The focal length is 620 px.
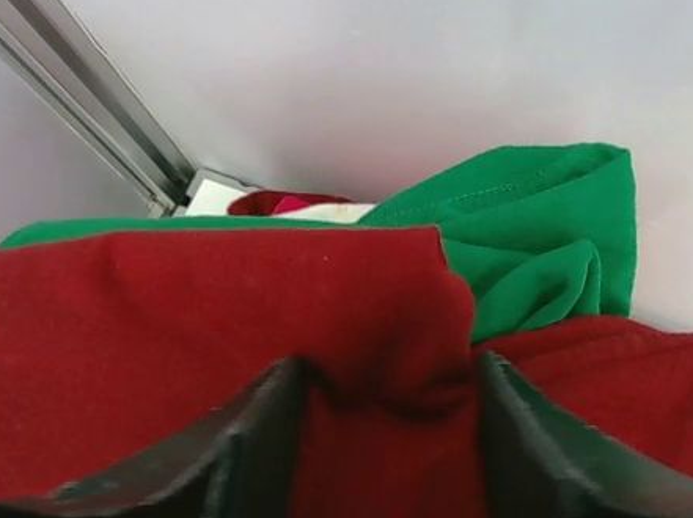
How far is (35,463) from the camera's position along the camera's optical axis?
13.6cm

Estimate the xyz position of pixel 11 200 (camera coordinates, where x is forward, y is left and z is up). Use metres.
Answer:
(0.343, 0.178, 0.031)

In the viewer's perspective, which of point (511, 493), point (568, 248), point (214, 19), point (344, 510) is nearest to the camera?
point (511, 493)

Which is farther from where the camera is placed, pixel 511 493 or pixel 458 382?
pixel 458 382

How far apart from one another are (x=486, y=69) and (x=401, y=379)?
0.124 metres

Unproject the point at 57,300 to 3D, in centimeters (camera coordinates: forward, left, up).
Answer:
(15.0, 6.8, -1.0)

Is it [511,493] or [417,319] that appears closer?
[511,493]

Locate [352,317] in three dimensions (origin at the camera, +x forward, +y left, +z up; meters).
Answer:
(0.128, -0.001, -0.012)

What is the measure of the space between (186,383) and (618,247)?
0.114 metres

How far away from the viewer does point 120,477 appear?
7.9 cm

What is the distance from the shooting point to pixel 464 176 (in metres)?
0.179

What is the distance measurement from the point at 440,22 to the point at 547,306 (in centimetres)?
10.2

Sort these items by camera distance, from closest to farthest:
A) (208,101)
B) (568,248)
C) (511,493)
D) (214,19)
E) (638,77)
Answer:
(511,493), (568,248), (638,77), (214,19), (208,101)

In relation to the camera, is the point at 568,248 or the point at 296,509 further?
the point at 568,248

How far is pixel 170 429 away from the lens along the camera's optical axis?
0.134m

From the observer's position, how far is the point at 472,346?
0.483 ft

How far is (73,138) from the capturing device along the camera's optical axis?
366mm

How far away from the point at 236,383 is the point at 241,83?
0.651ft

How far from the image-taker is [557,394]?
0.455 ft

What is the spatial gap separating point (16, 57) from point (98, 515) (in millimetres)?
315

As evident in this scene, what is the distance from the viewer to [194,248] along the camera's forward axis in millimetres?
143

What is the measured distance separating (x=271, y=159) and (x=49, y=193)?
0.126 m

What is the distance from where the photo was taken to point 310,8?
22.4 cm
